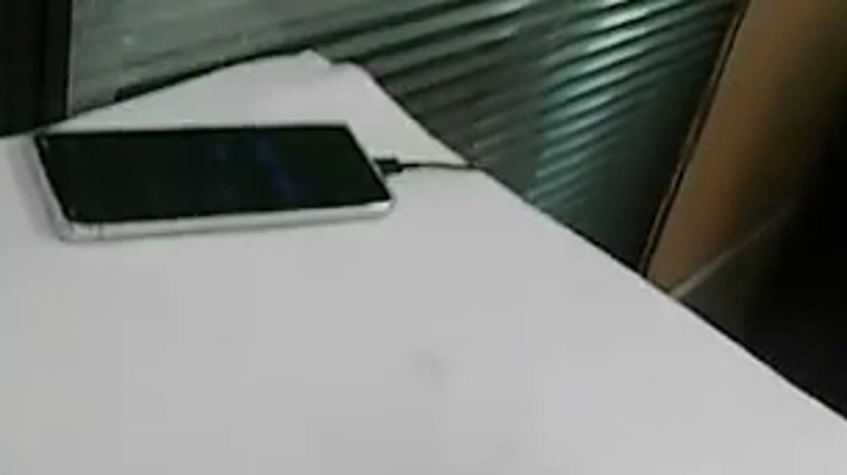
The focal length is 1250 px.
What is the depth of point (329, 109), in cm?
73.4
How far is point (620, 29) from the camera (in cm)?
113.3
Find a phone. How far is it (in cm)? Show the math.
Position in the image: (209, 176)
Endpoints: (49, 180), (377, 168)
Apparent span = sqrt((377 - 49)**2 + (180 - 168)**2) = 328 px
Physical span ~ 16.8 cm
Distance from the camera = focal length * physical span / apparent span = 1250 * 16.8 / 328 = 64.0 cm
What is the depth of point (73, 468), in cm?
48.4
